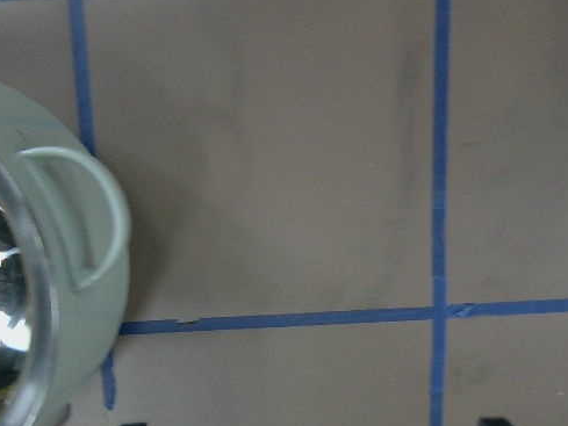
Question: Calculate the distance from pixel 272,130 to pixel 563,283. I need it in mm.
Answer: 235

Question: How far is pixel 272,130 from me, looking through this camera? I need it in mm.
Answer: 372

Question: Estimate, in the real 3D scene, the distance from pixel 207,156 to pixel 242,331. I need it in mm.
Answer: 129

